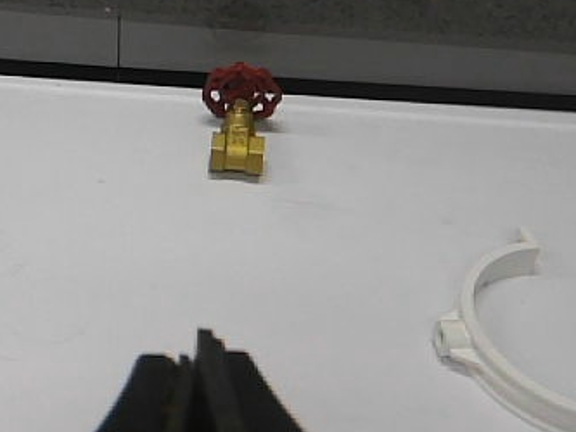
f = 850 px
- closer one (the surface at column 329, row 374, the surface at column 189, row 427): The surface at column 189, row 427
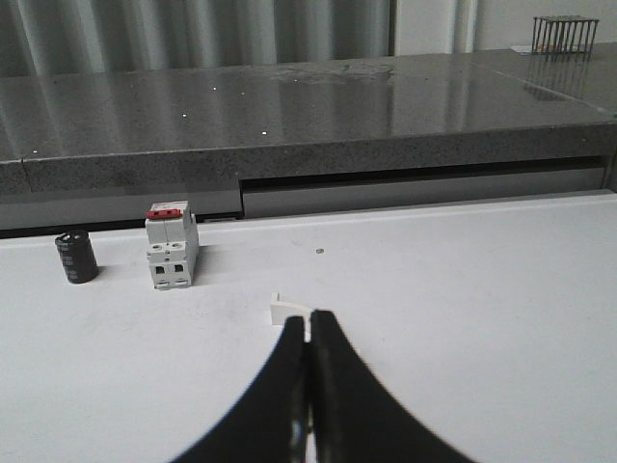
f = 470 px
- closer one (the surface at column 171, row 369, the surface at column 607, row 287): The surface at column 171, row 369
